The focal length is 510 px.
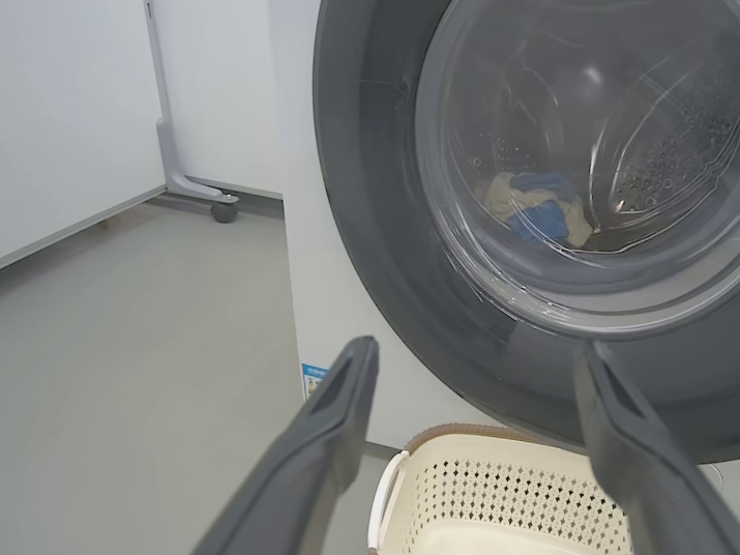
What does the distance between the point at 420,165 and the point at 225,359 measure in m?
0.585

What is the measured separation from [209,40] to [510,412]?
1.129m

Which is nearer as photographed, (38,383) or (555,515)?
(555,515)

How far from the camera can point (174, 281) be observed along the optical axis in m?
1.183

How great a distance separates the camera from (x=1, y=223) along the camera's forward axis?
43.86 inches

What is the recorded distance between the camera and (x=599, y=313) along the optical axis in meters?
0.467

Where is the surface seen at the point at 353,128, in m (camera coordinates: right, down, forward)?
(-0.013, -0.130, 0.461)

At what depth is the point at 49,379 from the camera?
0.911 meters

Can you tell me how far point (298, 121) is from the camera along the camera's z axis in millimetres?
514

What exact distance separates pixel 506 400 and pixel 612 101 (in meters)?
0.297

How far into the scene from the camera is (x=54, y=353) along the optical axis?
3.195ft

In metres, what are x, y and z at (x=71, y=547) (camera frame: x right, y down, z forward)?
(-0.337, 0.310, 0.647)

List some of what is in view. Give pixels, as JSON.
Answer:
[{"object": "clothes", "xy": [542, 207]}]

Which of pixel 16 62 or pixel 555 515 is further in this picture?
pixel 16 62

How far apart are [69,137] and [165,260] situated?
31.0cm

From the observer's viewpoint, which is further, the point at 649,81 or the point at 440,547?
the point at 440,547

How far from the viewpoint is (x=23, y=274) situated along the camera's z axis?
1.219 meters

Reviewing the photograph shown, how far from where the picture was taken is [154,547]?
2.096ft
